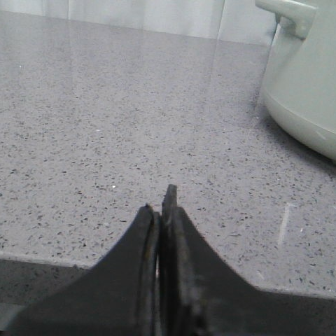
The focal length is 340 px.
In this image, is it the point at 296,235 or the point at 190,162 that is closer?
the point at 296,235

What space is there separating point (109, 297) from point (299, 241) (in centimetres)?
18.0

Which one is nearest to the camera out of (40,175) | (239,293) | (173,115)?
(239,293)

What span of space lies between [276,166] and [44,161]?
0.617 feet

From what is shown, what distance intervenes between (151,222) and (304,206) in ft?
0.56

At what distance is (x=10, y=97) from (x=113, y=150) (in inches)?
5.87

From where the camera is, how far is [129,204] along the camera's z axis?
229mm

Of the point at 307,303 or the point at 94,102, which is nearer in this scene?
the point at 307,303

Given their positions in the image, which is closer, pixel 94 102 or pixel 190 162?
pixel 190 162

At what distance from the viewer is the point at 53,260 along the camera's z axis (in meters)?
0.18

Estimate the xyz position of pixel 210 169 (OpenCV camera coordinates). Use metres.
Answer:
(0.035, 0.001, 0.279)

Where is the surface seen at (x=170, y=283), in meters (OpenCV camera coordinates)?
(0.001, 0.032, 0.097)

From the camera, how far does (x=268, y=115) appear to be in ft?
1.29

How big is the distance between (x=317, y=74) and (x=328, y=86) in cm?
1.4

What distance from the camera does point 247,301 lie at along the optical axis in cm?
6.5

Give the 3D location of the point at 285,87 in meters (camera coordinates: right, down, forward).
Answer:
(0.105, -0.072, 0.306)

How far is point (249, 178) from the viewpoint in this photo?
27.3 cm

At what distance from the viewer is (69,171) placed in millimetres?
254

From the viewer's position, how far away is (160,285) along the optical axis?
0.11 meters

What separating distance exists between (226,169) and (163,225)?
0.17 metres

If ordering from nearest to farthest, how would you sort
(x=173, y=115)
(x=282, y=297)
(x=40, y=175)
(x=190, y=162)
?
(x=282, y=297)
(x=40, y=175)
(x=190, y=162)
(x=173, y=115)

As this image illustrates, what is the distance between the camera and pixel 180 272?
0.08m

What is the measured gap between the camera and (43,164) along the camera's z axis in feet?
0.84
